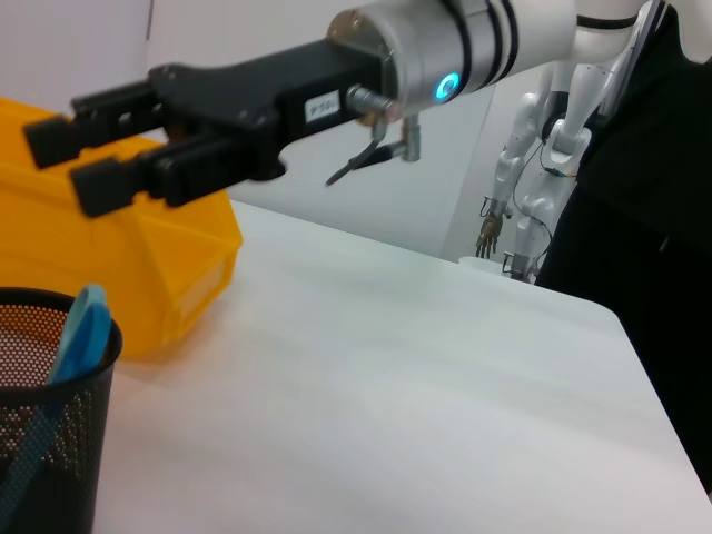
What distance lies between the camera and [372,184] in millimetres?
812

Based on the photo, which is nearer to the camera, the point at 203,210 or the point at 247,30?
the point at 203,210

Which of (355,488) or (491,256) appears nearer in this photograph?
(355,488)

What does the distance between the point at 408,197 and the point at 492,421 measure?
0.38 meters

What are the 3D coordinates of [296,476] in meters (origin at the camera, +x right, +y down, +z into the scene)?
(-0.030, 0.119, 0.389)

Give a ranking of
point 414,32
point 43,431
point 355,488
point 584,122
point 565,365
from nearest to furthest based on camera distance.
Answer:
point 43,431 < point 414,32 < point 355,488 < point 565,365 < point 584,122

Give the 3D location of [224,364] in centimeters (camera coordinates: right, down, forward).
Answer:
(-8.8, 6.7, 47.8)

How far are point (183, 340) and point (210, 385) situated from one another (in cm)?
5.8

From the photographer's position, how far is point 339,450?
1.382ft

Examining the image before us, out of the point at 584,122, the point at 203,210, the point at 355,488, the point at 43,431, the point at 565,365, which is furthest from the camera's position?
the point at 584,122

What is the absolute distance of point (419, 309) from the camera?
0.64 m

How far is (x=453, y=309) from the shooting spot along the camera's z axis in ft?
2.17

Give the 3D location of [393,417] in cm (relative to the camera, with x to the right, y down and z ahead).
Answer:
(3.1, 10.2, 46.7)

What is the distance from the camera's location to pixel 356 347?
21.46 inches

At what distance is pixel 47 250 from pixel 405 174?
472mm

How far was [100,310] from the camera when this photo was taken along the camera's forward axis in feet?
0.90

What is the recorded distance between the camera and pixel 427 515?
385 millimetres

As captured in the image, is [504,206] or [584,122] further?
[504,206]

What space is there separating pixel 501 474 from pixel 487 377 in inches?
4.86

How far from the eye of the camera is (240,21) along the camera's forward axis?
753 millimetres

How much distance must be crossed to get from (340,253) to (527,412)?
0.938 ft

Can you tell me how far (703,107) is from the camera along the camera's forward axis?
35.44 inches

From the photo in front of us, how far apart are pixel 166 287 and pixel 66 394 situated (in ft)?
0.53
